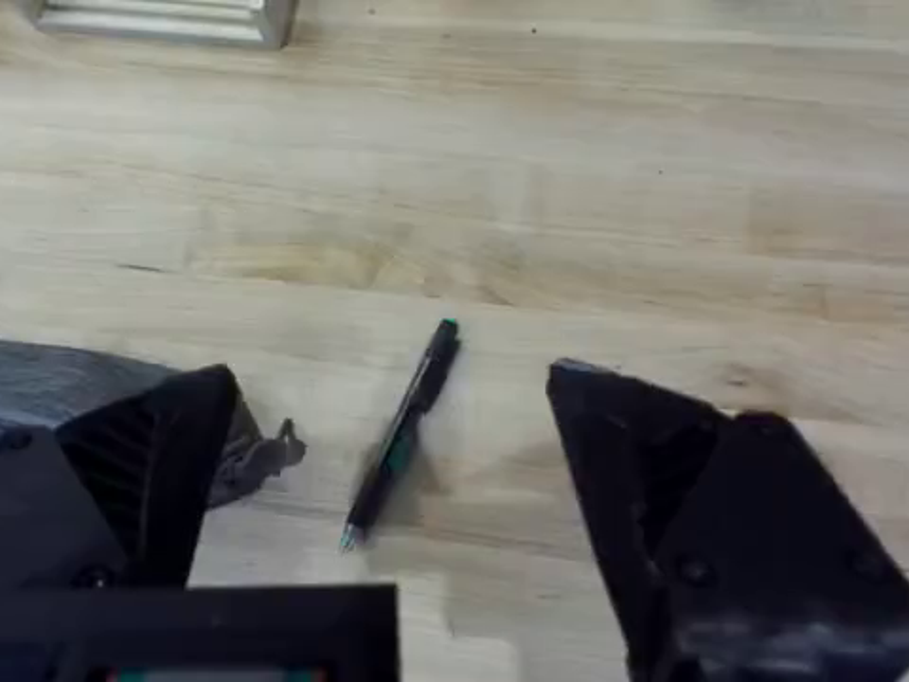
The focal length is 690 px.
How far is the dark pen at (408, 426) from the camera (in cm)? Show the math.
Actual span ≈ 14.0 cm
Edges: (348, 550), (457, 325)
Span in the image = √((457 - 348)² + (550 - 325)²) = 250 px
Distance from the camera = focal length × actual span / span in the image = 690 × 14.0 / 250 = 38.6 cm
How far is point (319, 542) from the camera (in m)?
0.390
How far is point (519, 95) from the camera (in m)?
0.436
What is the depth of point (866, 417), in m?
0.370
